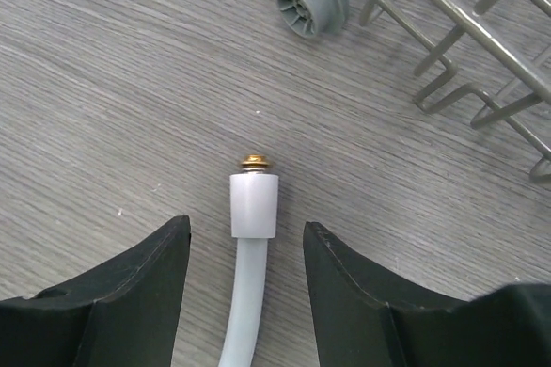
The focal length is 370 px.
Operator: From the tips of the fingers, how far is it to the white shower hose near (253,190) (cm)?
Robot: 1.9 centimetres
